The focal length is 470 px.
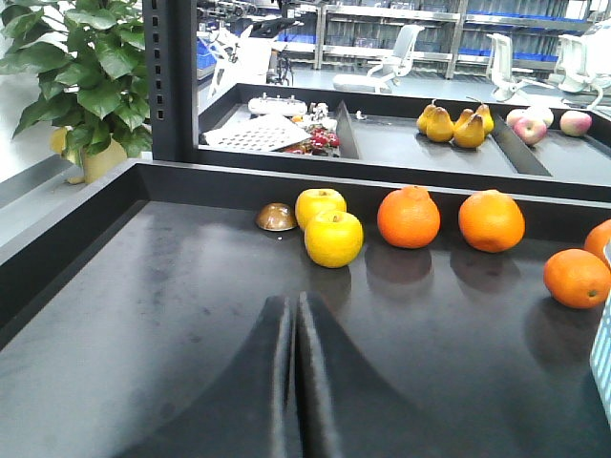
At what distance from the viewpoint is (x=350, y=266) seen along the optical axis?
2.245ft

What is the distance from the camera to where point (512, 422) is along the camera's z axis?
0.444m

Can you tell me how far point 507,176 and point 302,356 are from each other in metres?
0.860

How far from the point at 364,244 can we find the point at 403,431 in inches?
27.42

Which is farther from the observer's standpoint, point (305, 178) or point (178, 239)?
point (305, 178)

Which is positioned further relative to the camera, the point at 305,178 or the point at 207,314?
the point at 305,178

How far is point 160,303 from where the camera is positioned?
570 mm

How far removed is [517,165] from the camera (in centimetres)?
118.6

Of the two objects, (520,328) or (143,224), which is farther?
(143,224)

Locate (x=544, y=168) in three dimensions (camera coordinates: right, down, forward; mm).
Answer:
(556, -93, 1039)

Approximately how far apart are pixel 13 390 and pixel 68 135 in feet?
6.865

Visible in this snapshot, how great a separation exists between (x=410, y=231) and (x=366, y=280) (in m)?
0.119

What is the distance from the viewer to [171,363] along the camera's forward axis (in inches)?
18.93

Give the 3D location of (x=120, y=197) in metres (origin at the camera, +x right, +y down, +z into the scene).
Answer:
(-0.282, -0.021, 0.782)

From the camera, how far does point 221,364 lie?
0.485m

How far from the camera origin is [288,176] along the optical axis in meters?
0.813

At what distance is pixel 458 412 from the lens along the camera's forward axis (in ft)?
1.476

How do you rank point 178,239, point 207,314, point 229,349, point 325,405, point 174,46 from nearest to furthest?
point 325,405, point 229,349, point 207,314, point 178,239, point 174,46

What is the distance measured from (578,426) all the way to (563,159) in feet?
3.286

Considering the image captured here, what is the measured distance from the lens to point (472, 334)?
1.836 feet

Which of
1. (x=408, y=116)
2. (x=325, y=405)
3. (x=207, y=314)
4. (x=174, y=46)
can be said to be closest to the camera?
(x=325, y=405)

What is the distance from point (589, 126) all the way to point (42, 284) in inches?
61.46

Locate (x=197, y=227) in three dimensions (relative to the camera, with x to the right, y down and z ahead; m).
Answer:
(-0.153, 0.027, 0.765)
